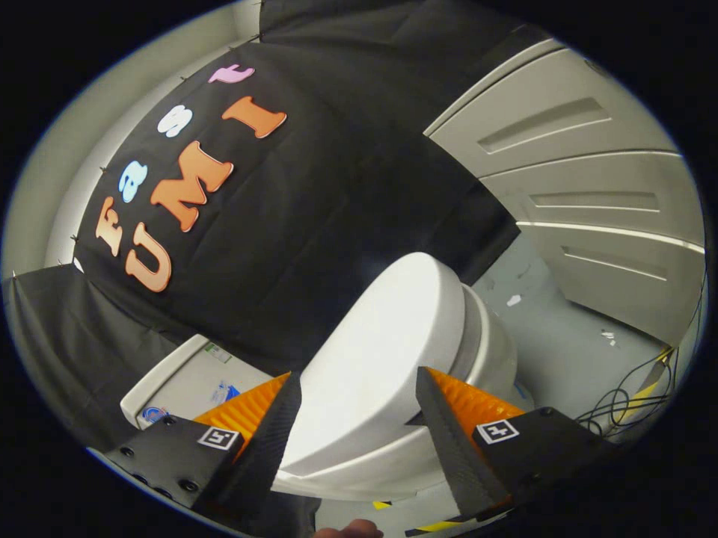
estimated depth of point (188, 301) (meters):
1.076
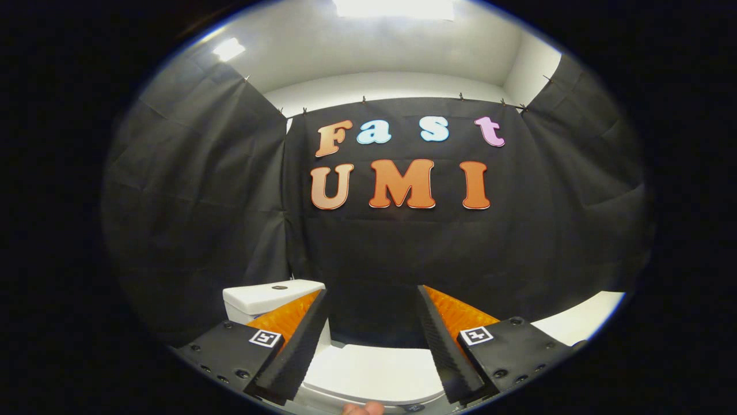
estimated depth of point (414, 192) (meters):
1.149
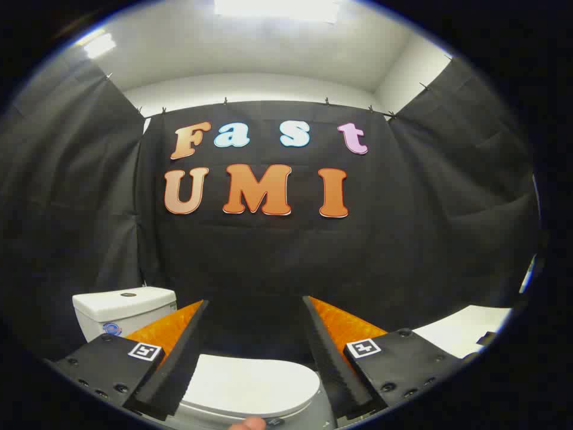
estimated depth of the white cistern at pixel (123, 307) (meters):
0.333
